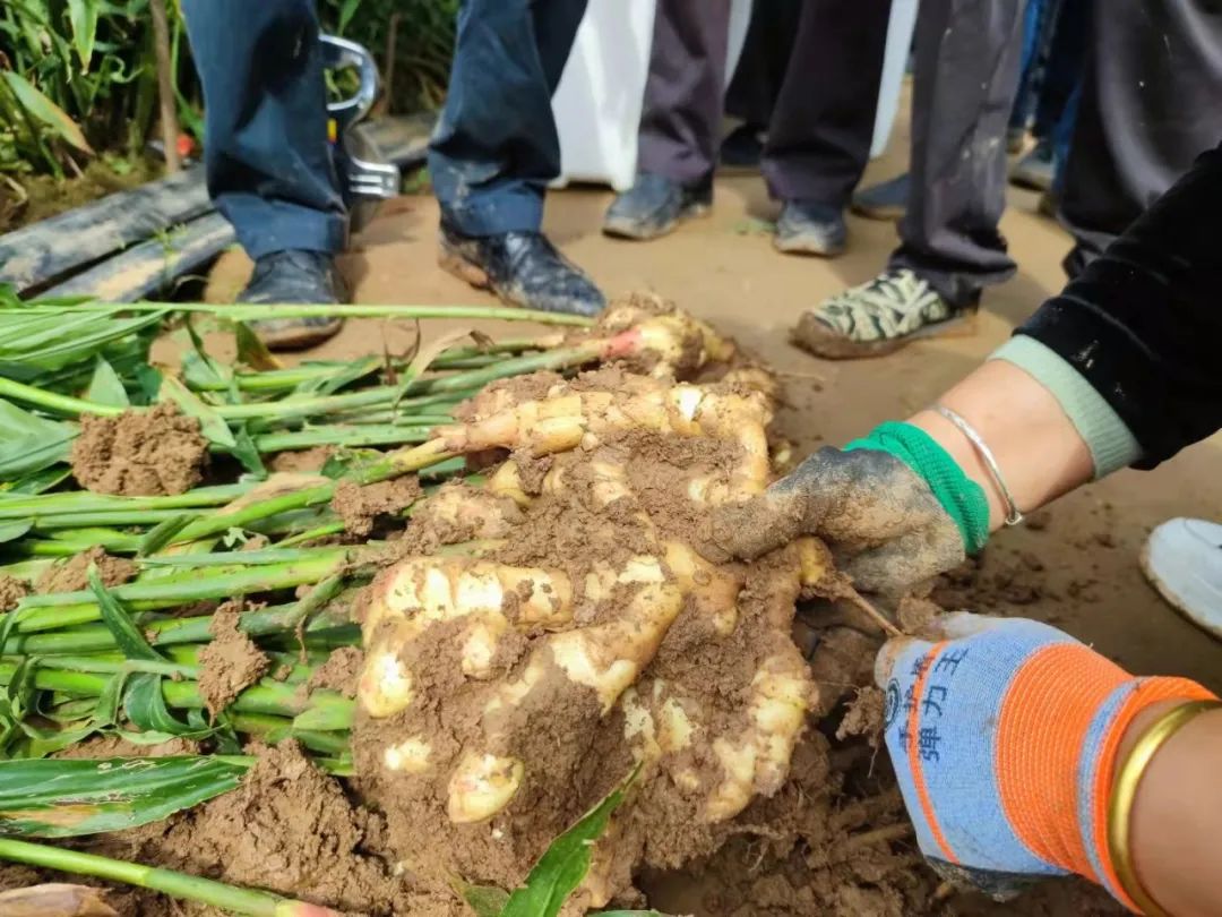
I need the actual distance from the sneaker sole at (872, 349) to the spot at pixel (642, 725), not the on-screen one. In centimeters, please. 59.8 centimeters.
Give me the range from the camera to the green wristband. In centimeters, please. 60.9 centimeters.
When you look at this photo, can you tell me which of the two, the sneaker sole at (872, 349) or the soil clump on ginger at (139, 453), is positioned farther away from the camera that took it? The sneaker sole.
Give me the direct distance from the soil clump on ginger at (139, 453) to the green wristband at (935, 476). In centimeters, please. 46.4 centimeters.
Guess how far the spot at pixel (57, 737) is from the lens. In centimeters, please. 58.4 centimeters.
